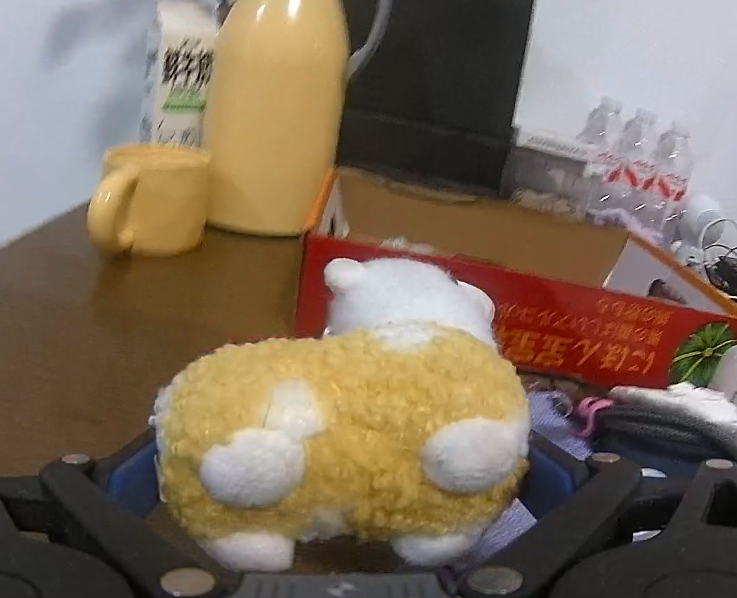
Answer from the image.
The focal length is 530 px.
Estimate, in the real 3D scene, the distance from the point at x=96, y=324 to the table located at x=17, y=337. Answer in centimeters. It comes to 5.1 centimeters.
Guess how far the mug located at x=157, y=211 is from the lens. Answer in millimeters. Around 387 millimeters.
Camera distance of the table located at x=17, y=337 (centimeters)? Depth: 25.4 centimeters.
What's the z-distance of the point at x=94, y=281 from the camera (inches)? 13.4 inches, roughly.
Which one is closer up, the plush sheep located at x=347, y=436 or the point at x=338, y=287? Should be the plush sheep located at x=347, y=436.
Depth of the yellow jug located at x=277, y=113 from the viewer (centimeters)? Somewhere near 45.0 centimeters.
